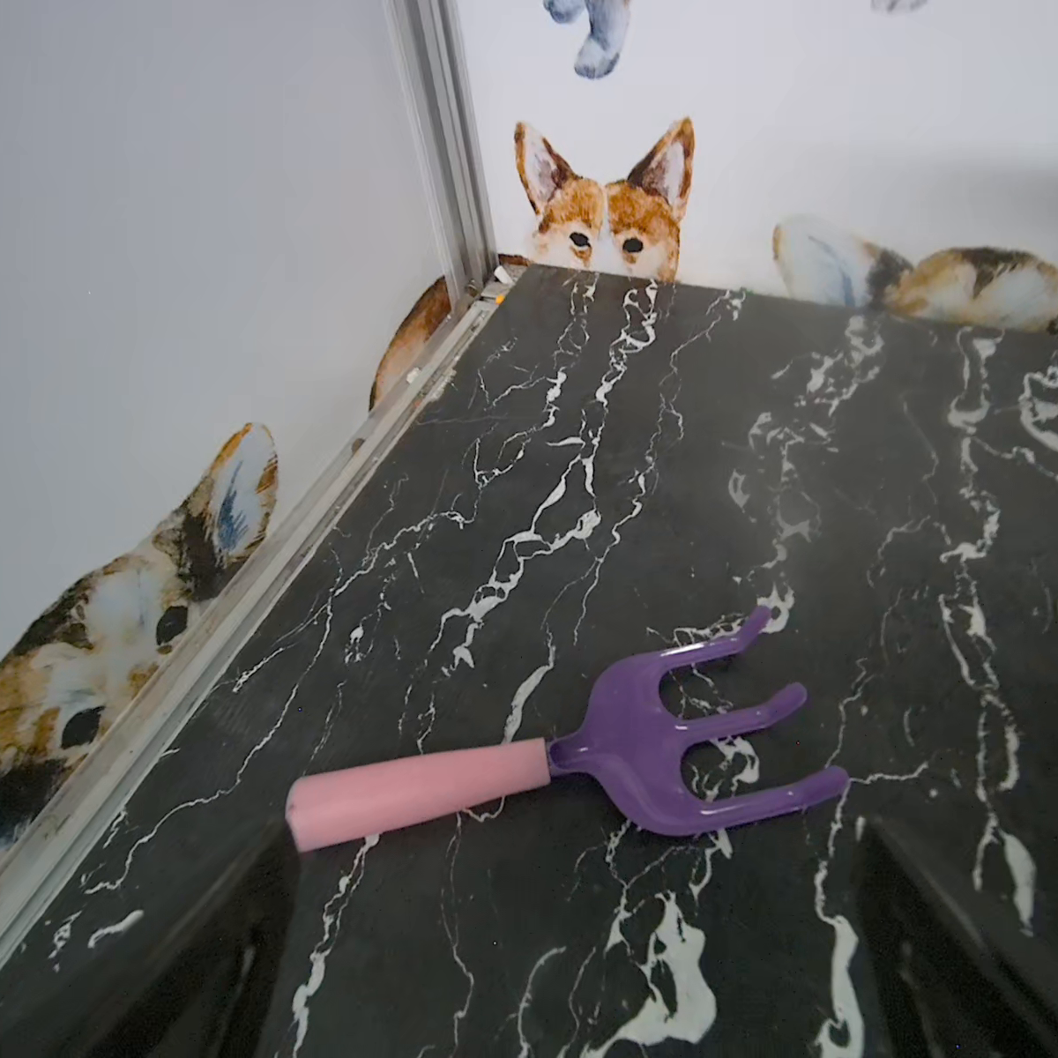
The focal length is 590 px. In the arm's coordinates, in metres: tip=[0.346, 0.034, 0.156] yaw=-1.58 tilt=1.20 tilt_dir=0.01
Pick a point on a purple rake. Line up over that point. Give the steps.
Purple rake: at (574, 761)
Going straight down, the gripper lands at: (598, 975)
Error right in the picture: about -0.008 m
Error up in the picture: about 0.065 m
Picture right, in the arm's axes = (cos(yaw), sin(yaw)) = (cos(-1.58), sin(-1.58)) = (-0.009, -1.000)
Picture up, in the arm's axes = (-sin(yaw), cos(yaw)) = (1.000, -0.009)
Move = error right * picture right + error up * picture up = -0.008 * (-0.009, -1.000) + 0.065 * (1.000, -0.009) = (0.065, 0.007) m
New position = tip + move = (0.346, 0.034) + (0.065, 0.007) = (0.411, 0.041) m
Distance to move = sqrt(0.065^2 + 0.007^2) = 0.065 m
Lined up before moving (within 0.02 m)? 0.065 >= 0.02, so no
